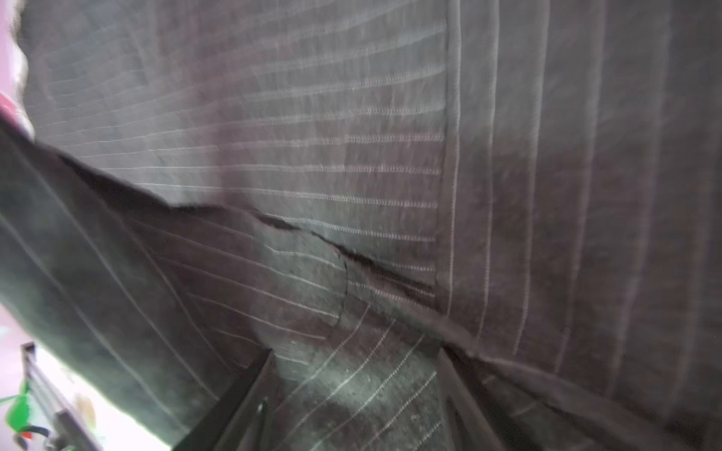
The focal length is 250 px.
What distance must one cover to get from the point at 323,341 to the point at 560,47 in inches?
5.39

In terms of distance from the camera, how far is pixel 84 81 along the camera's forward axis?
0.833 ft

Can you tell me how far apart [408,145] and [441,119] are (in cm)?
1.5

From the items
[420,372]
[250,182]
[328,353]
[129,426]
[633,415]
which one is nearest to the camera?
[633,415]

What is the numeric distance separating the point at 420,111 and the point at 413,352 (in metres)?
0.091

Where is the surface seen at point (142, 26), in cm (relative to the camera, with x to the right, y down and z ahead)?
(-16.1, -13.6, 19.0)

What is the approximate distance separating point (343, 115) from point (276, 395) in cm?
13.9

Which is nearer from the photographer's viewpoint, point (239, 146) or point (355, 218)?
point (355, 218)

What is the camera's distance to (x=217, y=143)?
6.17 inches

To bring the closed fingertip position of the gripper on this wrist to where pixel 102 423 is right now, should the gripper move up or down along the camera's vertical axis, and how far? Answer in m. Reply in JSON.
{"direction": "down", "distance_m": 0.182}

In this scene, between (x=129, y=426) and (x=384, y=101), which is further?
(x=129, y=426)

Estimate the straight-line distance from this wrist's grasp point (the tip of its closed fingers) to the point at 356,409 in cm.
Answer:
4.4

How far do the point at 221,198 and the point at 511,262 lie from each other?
15.8cm

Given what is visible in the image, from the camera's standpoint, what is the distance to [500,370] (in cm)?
8.9

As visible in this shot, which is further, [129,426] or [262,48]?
[129,426]

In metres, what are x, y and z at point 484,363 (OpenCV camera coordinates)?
(0.046, 0.049, 0.091)

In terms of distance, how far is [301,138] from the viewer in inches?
4.91

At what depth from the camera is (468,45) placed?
85 millimetres

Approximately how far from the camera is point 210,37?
152mm

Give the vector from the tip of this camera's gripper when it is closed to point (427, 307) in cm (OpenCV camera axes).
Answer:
(2.9, -1.8, 0.6)

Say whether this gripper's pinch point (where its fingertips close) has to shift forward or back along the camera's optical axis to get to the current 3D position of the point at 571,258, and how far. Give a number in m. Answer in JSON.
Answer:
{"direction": "back", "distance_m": 0.018}

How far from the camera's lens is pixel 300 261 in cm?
13.2

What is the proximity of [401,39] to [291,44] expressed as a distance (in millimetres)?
57

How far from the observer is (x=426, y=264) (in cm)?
10.1

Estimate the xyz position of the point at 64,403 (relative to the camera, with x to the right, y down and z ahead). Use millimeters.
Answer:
(-444, 261, 383)

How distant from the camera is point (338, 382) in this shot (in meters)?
0.123

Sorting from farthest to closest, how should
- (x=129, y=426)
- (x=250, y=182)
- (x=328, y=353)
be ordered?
(x=129, y=426) > (x=250, y=182) > (x=328, y=353)
